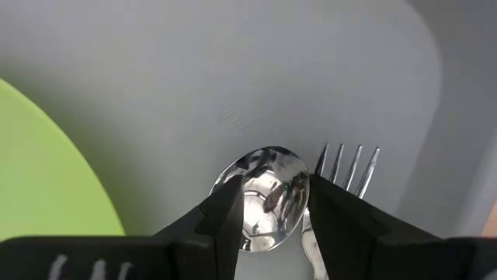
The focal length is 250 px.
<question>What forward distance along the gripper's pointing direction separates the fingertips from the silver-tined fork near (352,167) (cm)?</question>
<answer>0.9 centimeters</answer>
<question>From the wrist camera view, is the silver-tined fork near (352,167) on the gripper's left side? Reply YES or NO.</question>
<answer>NO</answer>
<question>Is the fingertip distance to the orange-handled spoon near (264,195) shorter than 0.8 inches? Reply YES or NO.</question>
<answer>YES</answer>
